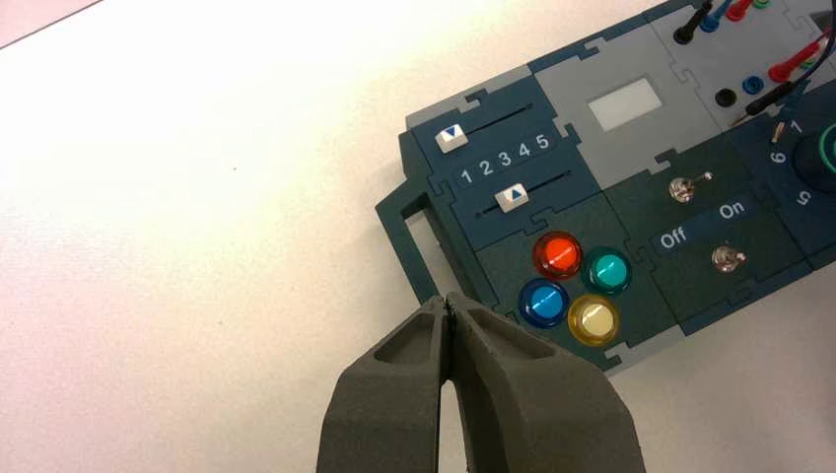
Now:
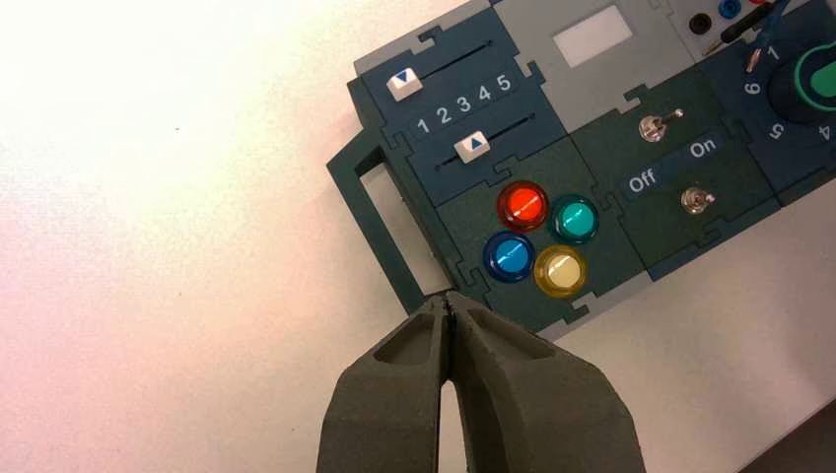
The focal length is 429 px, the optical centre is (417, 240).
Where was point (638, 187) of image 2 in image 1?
[669, 244]
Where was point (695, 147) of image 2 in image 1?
[724, 209]
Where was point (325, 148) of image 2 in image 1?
[372, 193]
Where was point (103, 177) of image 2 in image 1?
[162, 209]
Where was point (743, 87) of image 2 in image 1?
[769, 156]
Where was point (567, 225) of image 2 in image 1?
[600, 275]
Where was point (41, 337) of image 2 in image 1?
[86, 355]
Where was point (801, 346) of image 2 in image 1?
out of view
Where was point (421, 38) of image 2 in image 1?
[468, 99]
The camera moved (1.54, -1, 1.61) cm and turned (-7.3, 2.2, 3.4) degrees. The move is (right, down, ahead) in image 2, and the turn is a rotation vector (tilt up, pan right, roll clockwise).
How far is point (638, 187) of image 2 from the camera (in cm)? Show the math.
In image 1: (669, 244)
Lens distortion: small
With the camera's turn undone = (669, 244) rotated by (7.3, -2.2, -3.4) degrees = (648, 175)
Shift in y = 175 - 187 = -12 px
Pixels from centre = 175 - 240 = -65 px
Depth = (focal length * move down - pixels from centre * move ahead) / shift = (429 * (-1) - (-65) * 1.61) / (-12) = (-429 - (-104.65)) / (-12) = -324.35 / (-12) = 27.0 cm
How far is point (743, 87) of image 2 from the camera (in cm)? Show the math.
In image 1: (769, 156)
Lens distortion: small
With the camera's turn undone = (769, 156) rotated by (7.3, -2.2, -3.4) degrees = (747, 80)
Shift in y = 80 - 87 = -7 px, too small to triangulate
Estimated depth ≈ 27.8 cm
